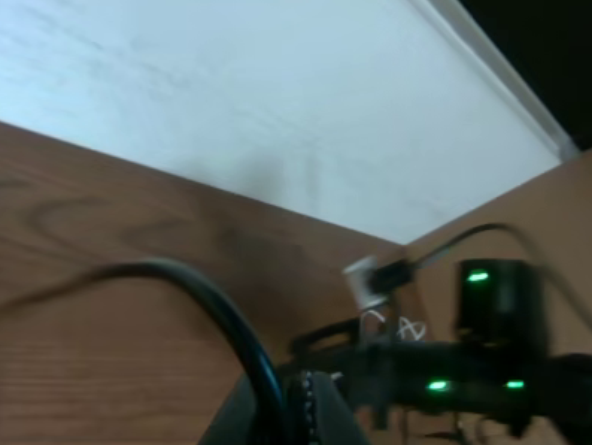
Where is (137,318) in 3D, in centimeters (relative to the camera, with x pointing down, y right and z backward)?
(10.1, -16.6, -50.3)

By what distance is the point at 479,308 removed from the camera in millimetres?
396

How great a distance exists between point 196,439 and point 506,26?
0.65 meters

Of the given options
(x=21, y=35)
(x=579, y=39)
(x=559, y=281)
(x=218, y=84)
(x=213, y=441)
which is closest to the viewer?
(x=213, y=441)

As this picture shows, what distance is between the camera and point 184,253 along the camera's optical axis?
594 millimetres

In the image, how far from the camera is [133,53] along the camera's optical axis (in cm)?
45.0

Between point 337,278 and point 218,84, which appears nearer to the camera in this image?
point 218,84

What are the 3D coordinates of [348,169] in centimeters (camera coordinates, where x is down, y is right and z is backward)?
(-8.0, 7.8, -74.1)

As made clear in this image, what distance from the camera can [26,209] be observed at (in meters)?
0.46

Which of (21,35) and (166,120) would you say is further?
(166,120)

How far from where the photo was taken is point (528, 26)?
67.9 centimetres

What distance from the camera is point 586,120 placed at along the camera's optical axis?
0.88 m

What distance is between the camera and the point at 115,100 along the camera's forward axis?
500 mm

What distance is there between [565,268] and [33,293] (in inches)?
32.67

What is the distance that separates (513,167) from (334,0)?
1.824 ft

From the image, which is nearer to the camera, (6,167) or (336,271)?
(6,167)

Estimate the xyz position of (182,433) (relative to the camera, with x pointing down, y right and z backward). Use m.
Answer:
(0.213, -0.114, -0.481)

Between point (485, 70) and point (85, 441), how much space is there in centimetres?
59.8

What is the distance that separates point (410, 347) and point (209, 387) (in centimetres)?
24.1

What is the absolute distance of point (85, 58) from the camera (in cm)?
44.4

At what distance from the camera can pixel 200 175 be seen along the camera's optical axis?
2.165 ft

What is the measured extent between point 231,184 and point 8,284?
0.34 meters

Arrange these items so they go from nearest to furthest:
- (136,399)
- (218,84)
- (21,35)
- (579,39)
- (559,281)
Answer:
(21,35) → (136,399) → (218,84) → (579,39) → (559,281)
